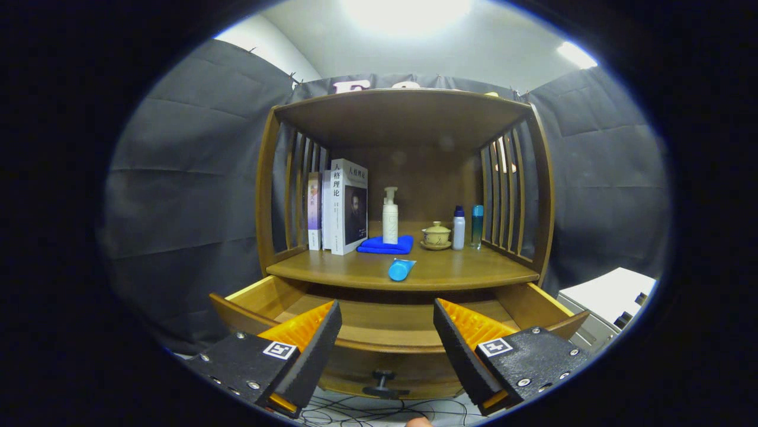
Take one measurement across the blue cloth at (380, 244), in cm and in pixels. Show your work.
Physical size: about 13.9 cm
Edge pixels: (361, 244), (412, 244)
Size in pixels = 412 - 361 = 51 px
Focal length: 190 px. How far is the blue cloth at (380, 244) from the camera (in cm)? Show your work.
Depth = focal length * physical size / size in pixels = 190 * 13.9 / 51 = 51.8 cm
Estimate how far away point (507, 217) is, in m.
0.447
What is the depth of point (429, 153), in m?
0.628
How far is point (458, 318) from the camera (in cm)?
10.7
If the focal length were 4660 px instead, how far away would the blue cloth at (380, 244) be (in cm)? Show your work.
Depth = focal length * physical size / size in pixels = 4660 * 13.9 / 51 = 1270.1 cm
